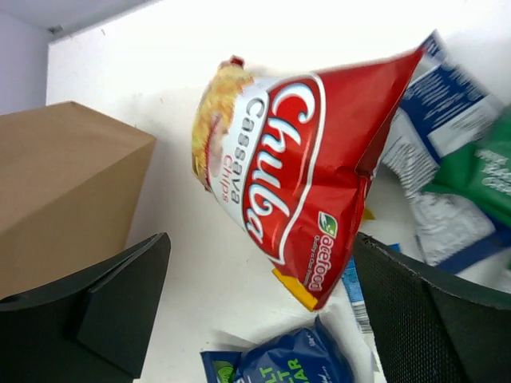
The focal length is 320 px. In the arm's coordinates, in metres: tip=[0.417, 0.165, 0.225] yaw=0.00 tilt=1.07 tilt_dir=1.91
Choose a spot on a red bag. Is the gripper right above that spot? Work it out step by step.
Red bag: at (286, 149)
Going straight down, the gripper lands at: (317, 232)
Offset right in the picture: about -0.013 m
Offset up in the picture: about 0.053 m
Picture right, in the arm's axes = (cos(yaw), sin(yaw)) = (cos(0.00), sin(0.00)) = (1.000, 0.000)
Picture up, in the arm's axes = (-sin(yaw), cos(yaw)) = (0.000, 1.000)
Move = offset right * picture right + offset up * picture up = -0.013 * (1.000, 0.000) + 0.053 * (0.000, 1.000) = (-0.013, 0.053) m
Target = tip + move = (0.417, 0.165) + (-0.013, 0.053) = (0.404, 0.218) m
Distance to move = sqrt((-0.013)^2 + 0.053^2) = 0.055 m
Lined up (within 0.02 m)? 0.055 >= 0.02, so no
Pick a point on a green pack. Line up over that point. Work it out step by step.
Green pack: at (474, 171)
Going straight down, the gripper lands at: (317, 232)
Offset right in the picture: about 0.092 m
Offset up in the picture: about 0.037 m
Picture right, in the arm's axes = (cos(yaw), sin(yaw)) = (cos(0.00), sin(0.00)) = (1.000, 0.000)
Picture up, in the arm's axes = (-sin(yaw), cos(yaw)) = (0.000, 1.000)
Move = offset right * picture right + offset up * picture up = 0.092 * (1.000, 0.000) + 0.037 * (0.000, 1.000) = (0.092, 0.037) m
Target = tip + move = (0.417, 0.165) + (0.092, 0.037) = (0.509, 0.202) m
Distance to move = sqrt(0.092^2 + 0.037^2) = 0.099 m
Lined up already (within 0.02 m)? 0.099 >= 0.02, so no
